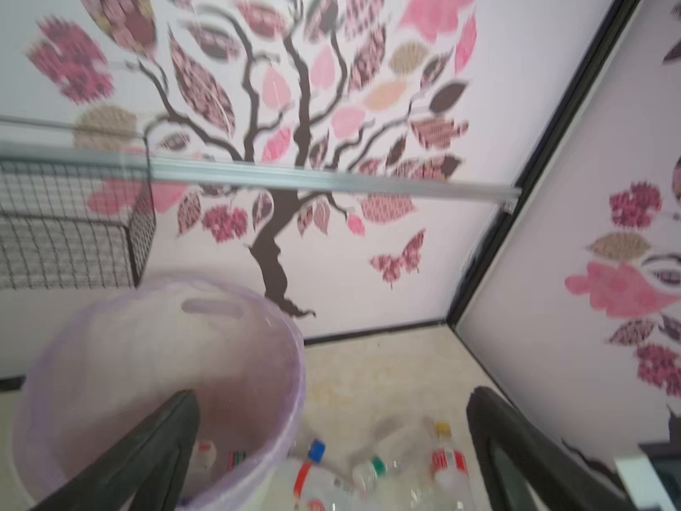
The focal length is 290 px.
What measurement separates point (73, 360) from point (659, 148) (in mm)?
963

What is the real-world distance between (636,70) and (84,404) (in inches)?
41.16

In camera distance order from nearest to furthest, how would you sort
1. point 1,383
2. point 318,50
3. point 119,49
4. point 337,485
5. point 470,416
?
1. point 470,416
2. point 119,49
3. point 318,50
4. point 337,485
5. point 1,383

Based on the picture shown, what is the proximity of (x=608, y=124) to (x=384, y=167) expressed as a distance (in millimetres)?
474

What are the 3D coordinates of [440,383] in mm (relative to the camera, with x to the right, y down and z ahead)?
(255, 302, 750)

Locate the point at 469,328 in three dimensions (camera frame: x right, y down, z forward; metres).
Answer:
(0.415, 0.218, 0.947)

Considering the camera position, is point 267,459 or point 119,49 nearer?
point 267,459

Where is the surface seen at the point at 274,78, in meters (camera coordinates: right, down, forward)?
(-0.103, -0.259, 0.431)

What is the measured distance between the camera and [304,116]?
48.0 cm

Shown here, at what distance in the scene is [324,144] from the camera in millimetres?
523

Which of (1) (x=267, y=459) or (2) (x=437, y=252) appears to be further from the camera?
(2) (x=437, y=252)

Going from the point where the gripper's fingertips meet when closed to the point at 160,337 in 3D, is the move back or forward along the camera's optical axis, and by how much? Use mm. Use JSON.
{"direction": "forward", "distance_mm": 314}

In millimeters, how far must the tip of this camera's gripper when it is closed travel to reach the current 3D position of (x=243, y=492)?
221

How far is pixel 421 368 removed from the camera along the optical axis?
772 mm

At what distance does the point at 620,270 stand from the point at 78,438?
36.61 inches

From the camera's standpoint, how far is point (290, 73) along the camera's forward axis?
0.436m

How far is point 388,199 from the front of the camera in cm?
65.8

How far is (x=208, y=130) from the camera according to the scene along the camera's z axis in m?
0.438

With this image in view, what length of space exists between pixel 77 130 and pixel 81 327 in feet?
0.847

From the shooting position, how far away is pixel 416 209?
70.8cm

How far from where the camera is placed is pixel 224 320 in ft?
1.435

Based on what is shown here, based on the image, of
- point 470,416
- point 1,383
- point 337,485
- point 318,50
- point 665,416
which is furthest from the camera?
point 665,416

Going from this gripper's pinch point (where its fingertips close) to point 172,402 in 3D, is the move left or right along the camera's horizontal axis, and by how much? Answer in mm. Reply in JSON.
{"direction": "left", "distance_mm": 45}

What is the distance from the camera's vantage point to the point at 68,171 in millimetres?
372

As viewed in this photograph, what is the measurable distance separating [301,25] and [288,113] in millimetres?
116

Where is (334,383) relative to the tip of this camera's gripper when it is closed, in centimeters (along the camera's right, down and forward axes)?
(-1.1, 23.0, 57.9)
